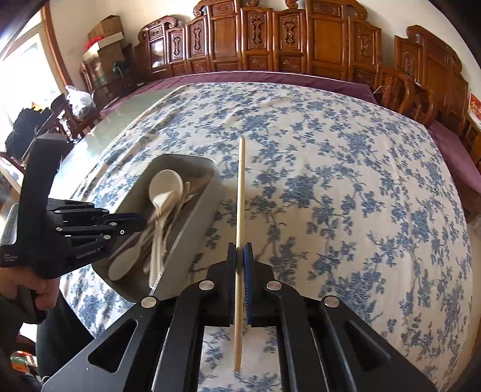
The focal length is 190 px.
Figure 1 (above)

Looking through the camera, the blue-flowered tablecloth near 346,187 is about 10 in away.
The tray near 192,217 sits 8 in from the camera.
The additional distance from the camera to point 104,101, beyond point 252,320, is 44 in.
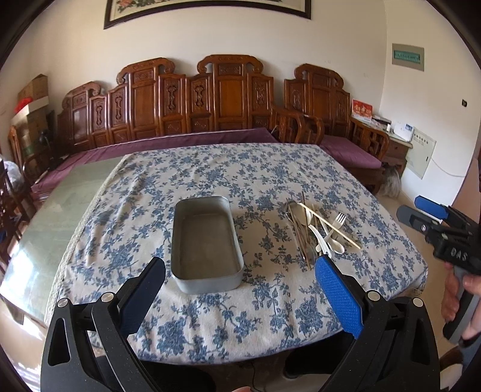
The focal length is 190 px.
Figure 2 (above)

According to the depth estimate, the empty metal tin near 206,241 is 15 in from the camera.
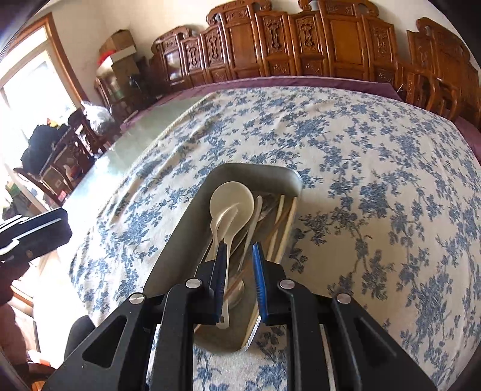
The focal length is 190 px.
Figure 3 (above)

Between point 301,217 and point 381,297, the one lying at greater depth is point 301,217.
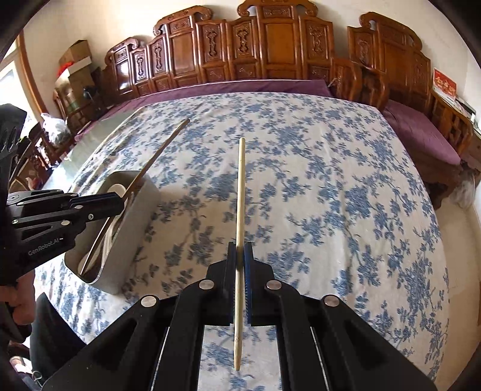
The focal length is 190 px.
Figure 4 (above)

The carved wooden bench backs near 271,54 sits 35 in from the camera.
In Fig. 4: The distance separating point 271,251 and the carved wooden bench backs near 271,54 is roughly 48 in.
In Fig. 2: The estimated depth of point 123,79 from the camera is 41 in.
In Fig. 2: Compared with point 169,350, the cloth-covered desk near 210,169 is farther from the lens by 17 in.
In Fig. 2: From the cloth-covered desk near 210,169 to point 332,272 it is 23 in.
